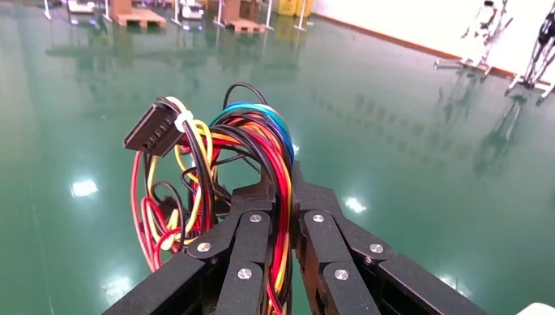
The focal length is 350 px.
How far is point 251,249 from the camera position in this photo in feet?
0.35

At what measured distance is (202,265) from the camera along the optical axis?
0.322ft

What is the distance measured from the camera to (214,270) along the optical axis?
0.10 meters

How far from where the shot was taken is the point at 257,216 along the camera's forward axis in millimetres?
127

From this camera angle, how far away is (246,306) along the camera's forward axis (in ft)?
0.27

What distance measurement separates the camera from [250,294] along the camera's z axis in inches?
3.41

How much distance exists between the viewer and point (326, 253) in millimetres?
103
